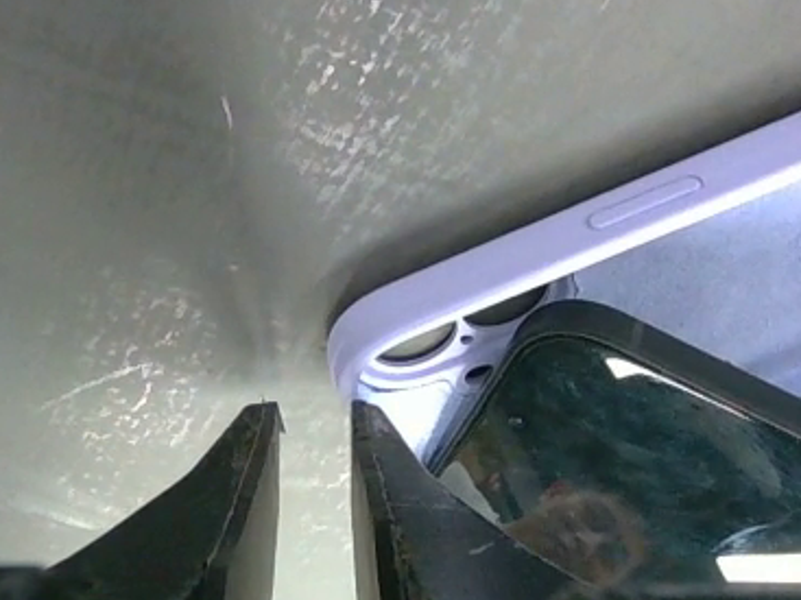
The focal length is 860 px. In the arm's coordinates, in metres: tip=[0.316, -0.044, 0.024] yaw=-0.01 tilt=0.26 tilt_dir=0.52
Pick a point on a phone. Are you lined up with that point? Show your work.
Phone: at (627, 454)
Where the gripper would land: (297, 378)
Gap right in the image ~ 0.052 m
Gap up in the image ~ -0.002 m
Image right, in the arm's axes = (cos(yaw), sin(yaw)) = (cos(-0.01), sin(-0.01)) = (1.000, -0.010)
Image up, in the arm's axes = (-sin(yaw), cos(yaw)) = (0.010, 1.000)
Move = gap right * image right + gap up * image up = 0.052 * (1.000, -0.010) + (-0.002) * (0.010, 1.000) = (0.052, -0.003) m
Goal = tip + move = (0.316, -0.044) + (0.052, -0.003) = (0.368, -0.047) m
Length of the move = sqrt(0.052**2 + (-0.003)**2) = 0.052 m
Lined up (within 0.02 m)? 0.052 >= 0.02, so no
